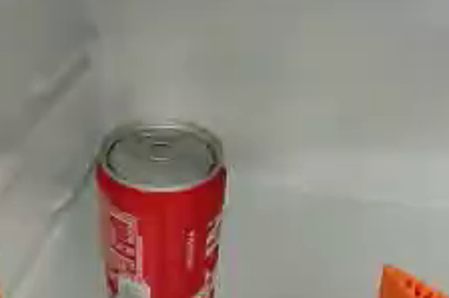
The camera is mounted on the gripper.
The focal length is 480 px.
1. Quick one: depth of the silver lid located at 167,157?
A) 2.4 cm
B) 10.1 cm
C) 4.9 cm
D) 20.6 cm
D
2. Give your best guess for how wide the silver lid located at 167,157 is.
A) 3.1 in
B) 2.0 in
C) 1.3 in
B
